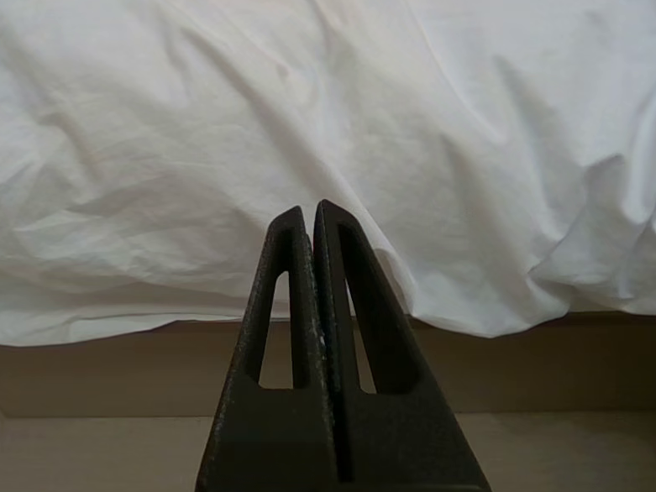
Seen from the camera, which is farther off, point (x=491, y=28) or point (x=97, y=459)?
=> point (x=97, y=459)
Compute the depth of point (x=154, y=57) in camera coordinates.
=> about 40.4 cm
Give the depth of point (x=625, y=58) relative to the camera.
=> about 45.4 cm
What's the camera's distance to point (x=533, y=305)?
=> about 48.2 cm
Point (x=327, y=82): more than 60 cm from the lens or not?
=> no
